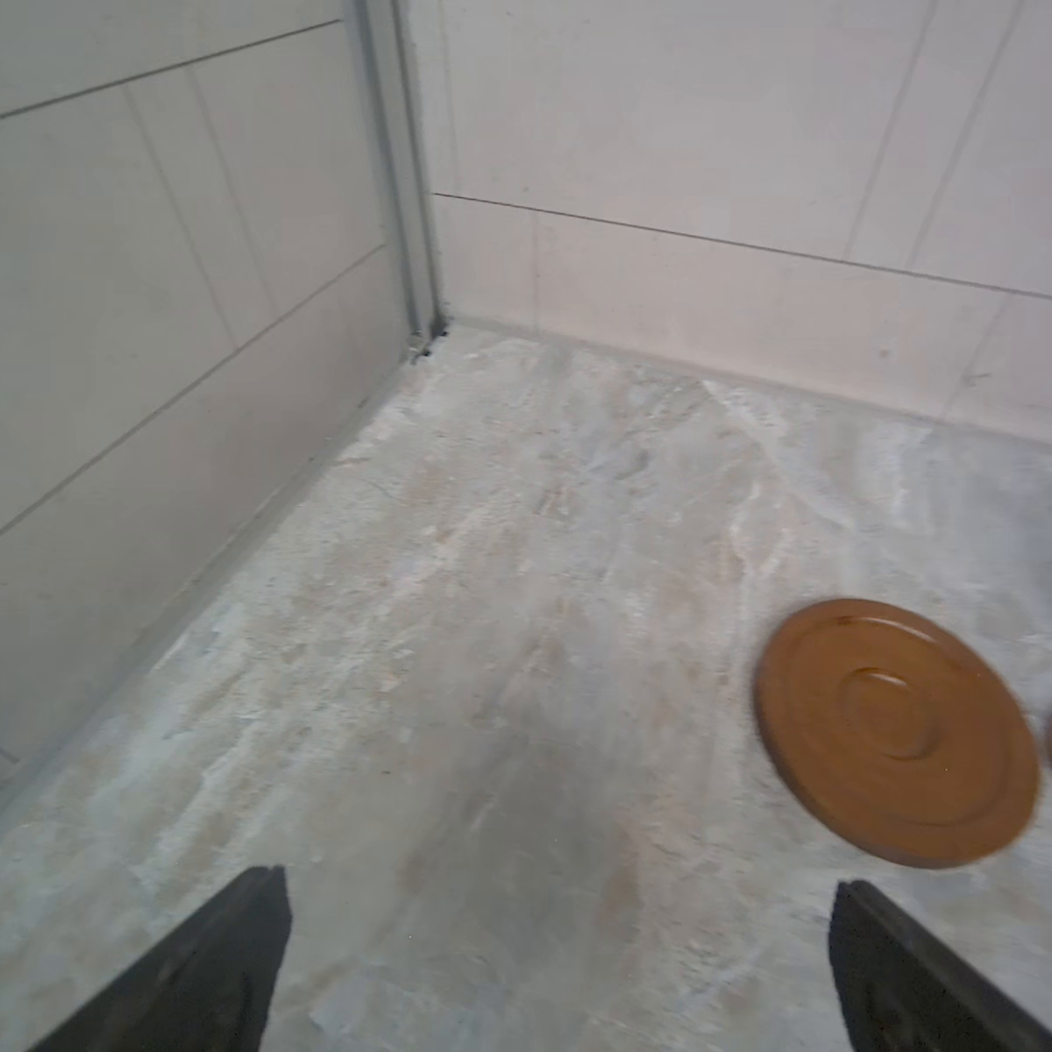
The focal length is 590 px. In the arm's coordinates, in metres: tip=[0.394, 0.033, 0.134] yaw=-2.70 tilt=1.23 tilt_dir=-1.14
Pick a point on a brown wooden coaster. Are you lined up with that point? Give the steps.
Brown wooden coaster: at (891, 721)
Going straight down, the gripper lands at: (560, 1014)
Error right in the picture ≈ 0.138 m
Error up in the picture ≈ 0.093 m
Picture right, in the arm's axes = (cos(yaw), sin(yaw)) = (cos(-2.70), sin(-2.70)) = (-0.904, -0.427)
Picture up, in the arm's axes = (-sin(yaw), cos(yaw)) = (0.427, -0.904)
Move = error right × picture right + error up × picture up = 0.138 × (-0.904, -0.427) + 0.093 × (0.427, -0.904) = (-0.085, -0.143) m
Goal = tip + move = (0.394, 0.033) + (-0.085, -0.143) = (0.309, -0.110) m
Length of the move = √((-0.085)² + (-0.143)²) = 0.166 m
Lined up (within 0.02 m)? 0.166 ≥ 0.02, so no
